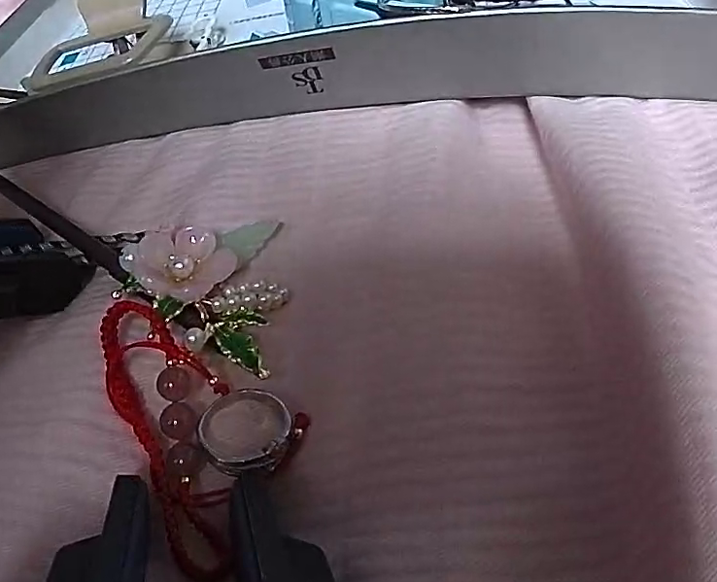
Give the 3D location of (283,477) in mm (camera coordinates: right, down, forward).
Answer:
(-14, 36, 111)

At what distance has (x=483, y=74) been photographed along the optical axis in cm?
17.5

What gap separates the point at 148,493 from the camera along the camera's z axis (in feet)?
0.329

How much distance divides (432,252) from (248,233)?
51mm

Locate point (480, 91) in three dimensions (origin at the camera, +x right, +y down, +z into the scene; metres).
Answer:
(0.041, -0.062, 0.180)

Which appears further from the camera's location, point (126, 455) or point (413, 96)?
point (413, 96)

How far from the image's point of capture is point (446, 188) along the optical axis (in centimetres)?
15.9

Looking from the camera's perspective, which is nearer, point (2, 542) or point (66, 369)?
point (2, 542)

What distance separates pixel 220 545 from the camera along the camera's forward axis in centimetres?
10.1

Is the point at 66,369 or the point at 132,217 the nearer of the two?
the point at 66,369

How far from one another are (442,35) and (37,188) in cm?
15.5

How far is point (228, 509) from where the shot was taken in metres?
0.107

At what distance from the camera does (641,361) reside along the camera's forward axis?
111 millimetres

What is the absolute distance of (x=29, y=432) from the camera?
0.121 meters

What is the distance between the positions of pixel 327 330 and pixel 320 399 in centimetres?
1.8

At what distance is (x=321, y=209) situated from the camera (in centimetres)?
16.2

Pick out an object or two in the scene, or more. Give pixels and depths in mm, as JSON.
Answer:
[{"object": "round silver-rimmed charm", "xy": [246, 434], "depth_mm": 115}, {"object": "tray", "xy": [489, 75], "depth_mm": 175}]

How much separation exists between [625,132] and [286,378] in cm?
12.0
